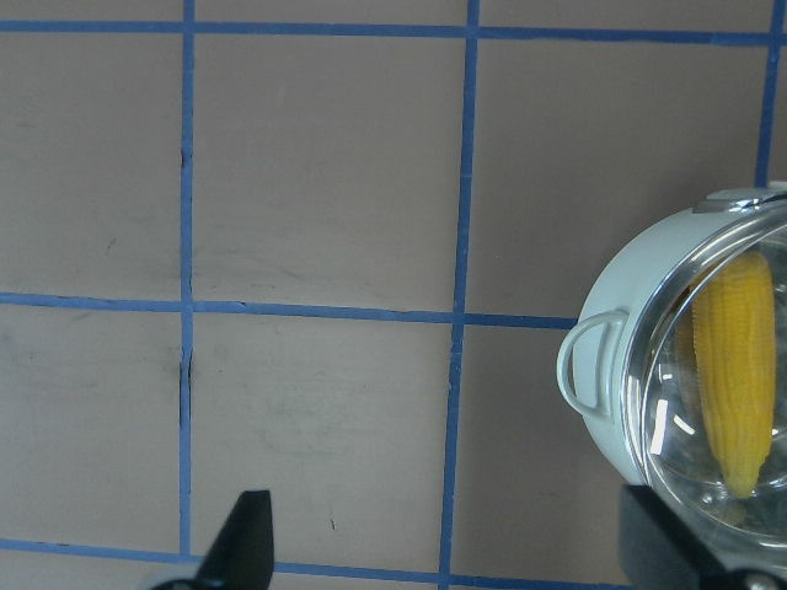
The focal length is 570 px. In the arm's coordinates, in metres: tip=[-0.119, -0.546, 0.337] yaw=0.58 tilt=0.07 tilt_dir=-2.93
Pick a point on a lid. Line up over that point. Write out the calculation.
Lid: at (706, 387)
Going straight down, the gripper lands at: (437, 332)
Gap right in the picture ≈ 0.192 m
Gap up in the picture ≈ -0.029 m
Picture right, in the arm's axes = (cos(yaw), sin(yaw)) = (cos(0.58), sin(0.58)) = (0.836, 0.548)
Picture up, in the arm's axes = (-sin(yaw), cos(yaw)) = (-0.548, 0.836)
Move = gap right × picture right + gap up × picture up = 0.192 × (0.836, 0.548) + (-0.029) × (-0.548, 0.836) = (0.176, 0.081) m
Target = tip + move = (-0.119, -0.546) + (0.176, 0.081) = (0.057, -0.465) m
Distance to move = √(0.176² + 0.081²) = 0.194 m
Already lined up (within 0.02 m)? 0.194 ≥ 0.02, so no
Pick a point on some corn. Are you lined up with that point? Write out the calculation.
Corn: at (733, 318)
Going straight down, the gripper lands at: (437, 332)
Gap right in the picture ≈ 0.200 m
Gap up in the picture ≈ 0.024 m
Picture right, in the arm's axes = (cos(yaw), sin(yaw)) = (cos(0.58), sin(0.58)) = (0.836, 0.548)
Picture up, in the arm's axes = (-sin(yaw), cos(yaw)) = (-0.548, 0.836)
Move = gap right × picture right + gap up × picture up = 0.200 × (0.836, 0.548) + 0.024 × (-0.548, 0.836) = (0.154, 0.130) m
Target = tip + move = (-0.119, -0.546) + (0.154, 0.130) = (0.035, -0.416) m
Distance to move = √(0.154² + 0.130²) = 0.202 m
Lined up (within 0.02 m)? 0.202 ≥ 0.02, so no
